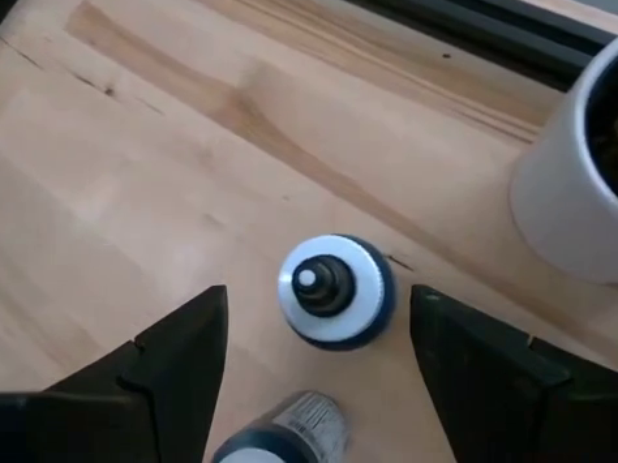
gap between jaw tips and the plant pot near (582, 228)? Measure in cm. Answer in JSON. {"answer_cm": 9.2}
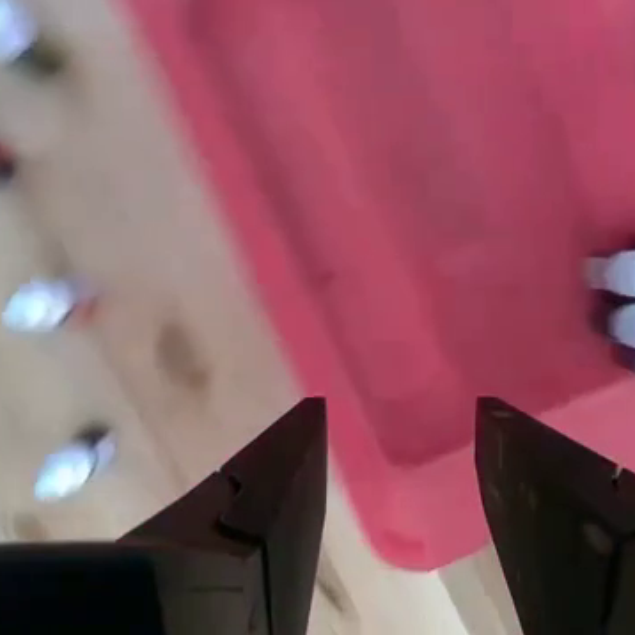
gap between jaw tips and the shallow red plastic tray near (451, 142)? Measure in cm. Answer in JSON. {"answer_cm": 17.2}
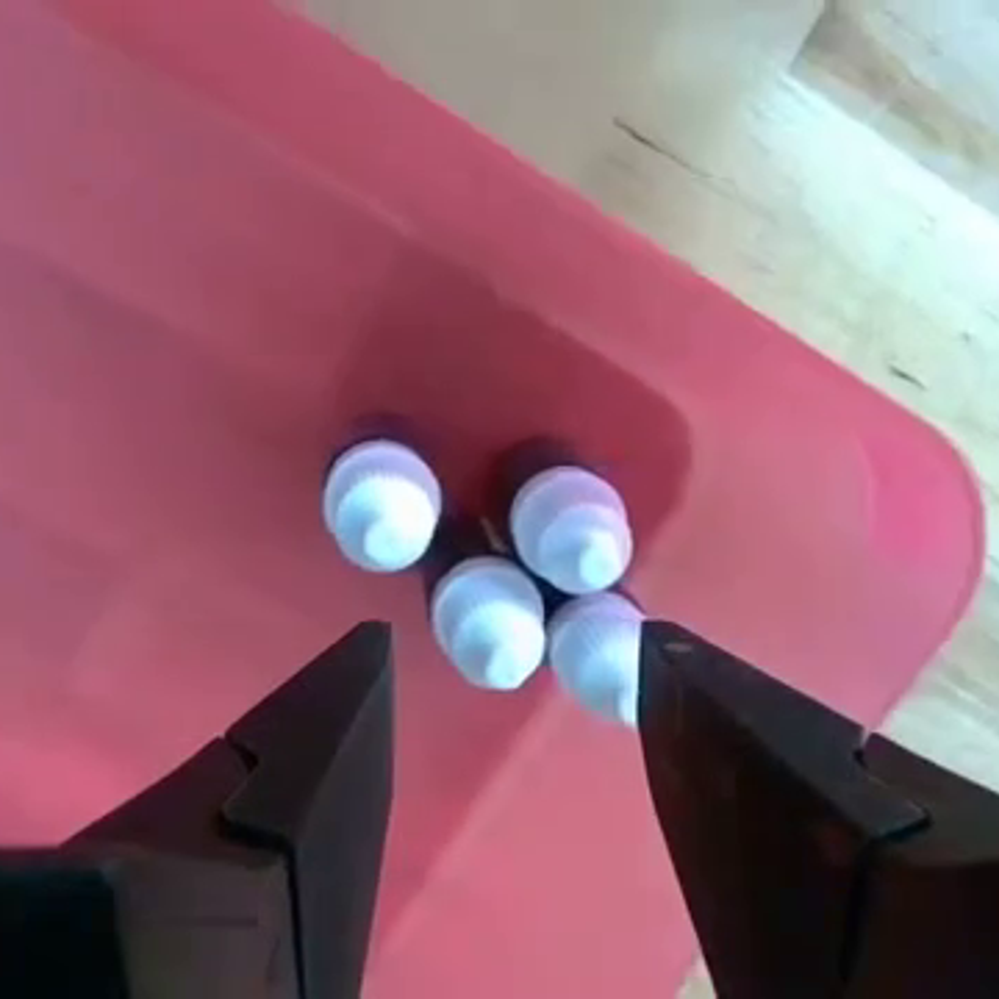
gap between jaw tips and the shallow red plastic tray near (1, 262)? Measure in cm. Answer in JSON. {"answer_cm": 11.2}
